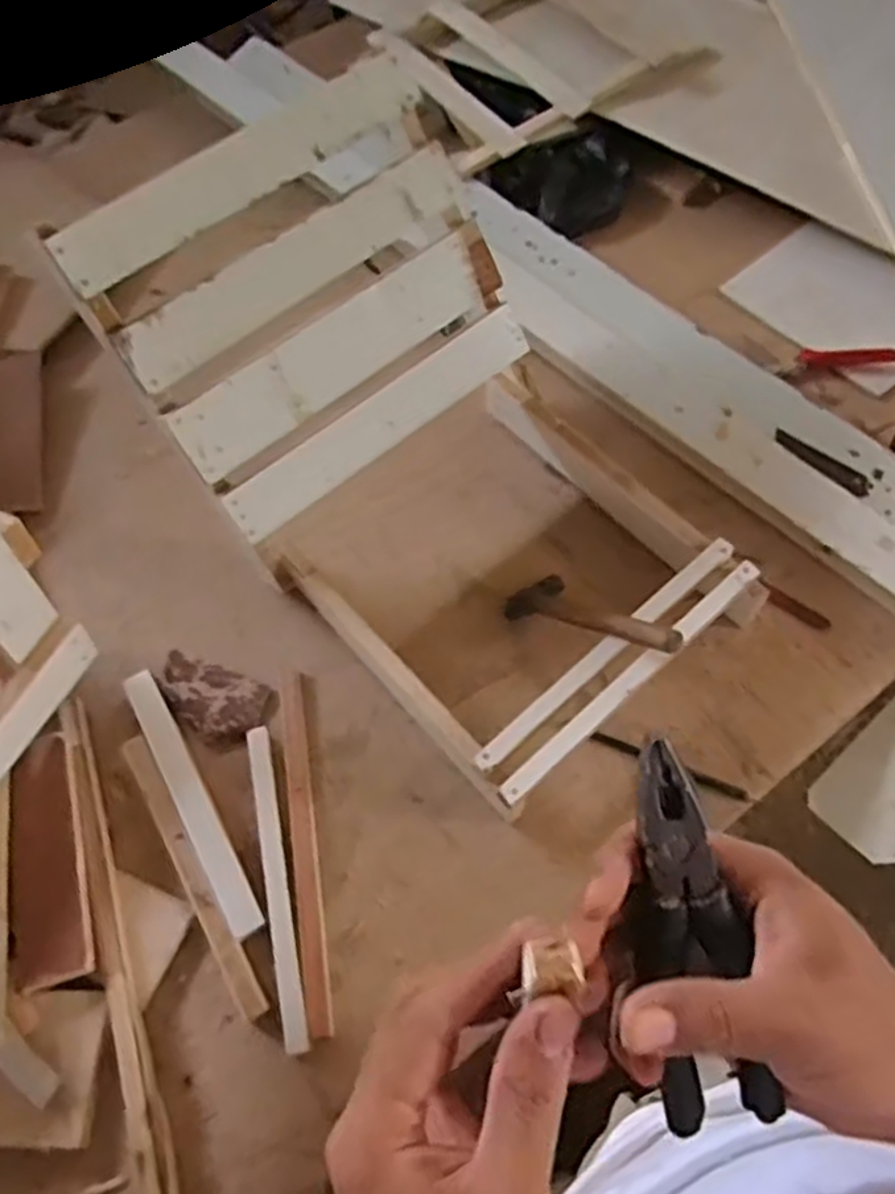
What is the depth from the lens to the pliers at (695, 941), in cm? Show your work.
Edges: (675, 753), (742, 1104)
True span across the view ≈ 13.2 cm
Span in the image = sqrt((742 - 675)^2 + (1104 - 753)^2) = 357 px
Focal length ≈ 850 px
Distance from the camera = focal length * true span / span in the image = 850 * 13.2 / 357 = 31.4 cm
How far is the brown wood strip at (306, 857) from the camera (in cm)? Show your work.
Edges: (290, 673), (319, 1039)
True span across the view ≈ 29.8 cm
Span in the image = sqrt((319 - 290)^2 + (1039 - 673)^2) = 367 px
Distance from the camera = focal length * true span / span in the image = 850 * 29.8 / 367 = 69.0 cm
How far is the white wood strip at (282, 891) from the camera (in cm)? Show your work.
Edges: (255, 727), (298, 1056)
True span across the view ≈ 26.3 cm
Span in the image = sqrt((298 - 255)^2 + (1056 - 727)^2) = 332 px
Distance from the camera = focal length * true span / span in the image = 850 * 26.3 / 332 = 67.3 cm
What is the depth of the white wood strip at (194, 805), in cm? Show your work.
Edges: (136, 674), (251, 935)
True span across the view ≈ 23.6 cm
Span in the image = sqrt((251 - 136)^2 + (935 - 674)^2) = 285 px
Distance from the camera = focal length * true span / span in the image = 850 * 23.6 / 285 = 70.4 cm
